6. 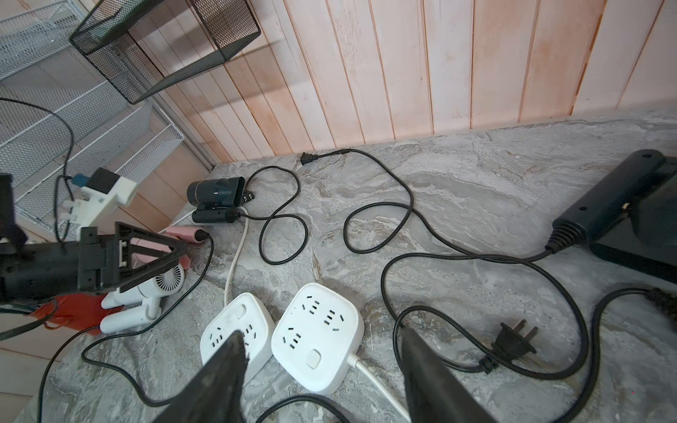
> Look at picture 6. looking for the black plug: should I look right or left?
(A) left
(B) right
B
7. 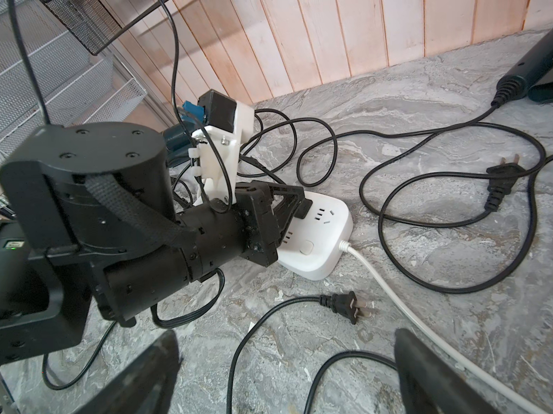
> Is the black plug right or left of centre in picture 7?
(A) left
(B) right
B
